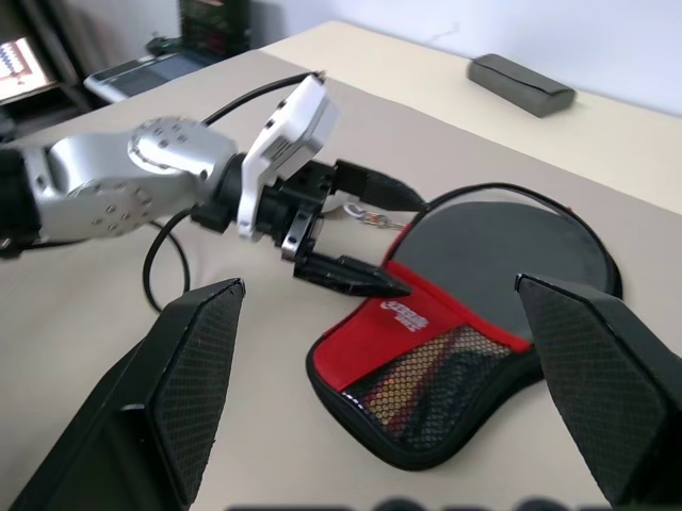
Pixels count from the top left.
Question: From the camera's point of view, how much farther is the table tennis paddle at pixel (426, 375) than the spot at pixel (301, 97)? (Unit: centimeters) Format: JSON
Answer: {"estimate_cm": 4.2}

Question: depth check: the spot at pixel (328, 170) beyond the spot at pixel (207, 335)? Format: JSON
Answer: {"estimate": true}

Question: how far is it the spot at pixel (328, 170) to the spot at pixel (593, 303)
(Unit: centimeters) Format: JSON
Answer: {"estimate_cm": 24.4}

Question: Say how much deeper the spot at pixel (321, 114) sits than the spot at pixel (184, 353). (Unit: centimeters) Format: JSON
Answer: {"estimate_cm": 18.4}

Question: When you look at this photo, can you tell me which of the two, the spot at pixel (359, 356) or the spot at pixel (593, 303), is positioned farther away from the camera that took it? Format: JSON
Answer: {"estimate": "spot at pixel (359, 356)"}

